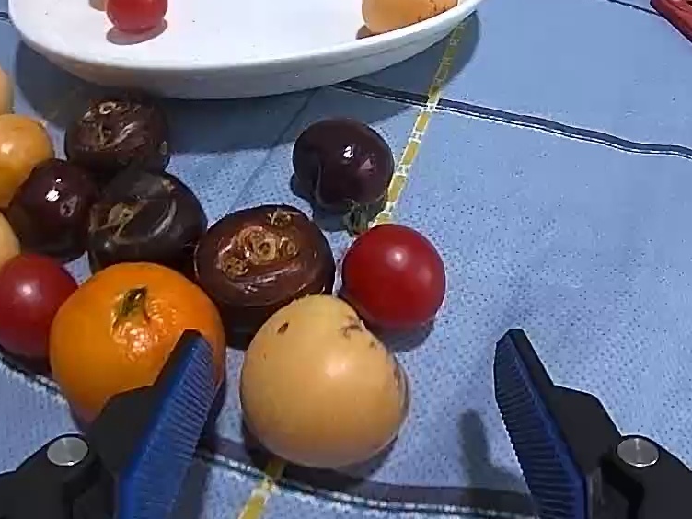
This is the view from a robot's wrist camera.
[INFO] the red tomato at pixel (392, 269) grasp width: 2.8 centimetres
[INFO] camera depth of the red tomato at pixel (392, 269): 15.1 centimetres
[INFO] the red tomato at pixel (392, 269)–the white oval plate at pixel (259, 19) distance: 17.6 centimetres
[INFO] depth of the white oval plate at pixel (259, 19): 27.6 centimetres
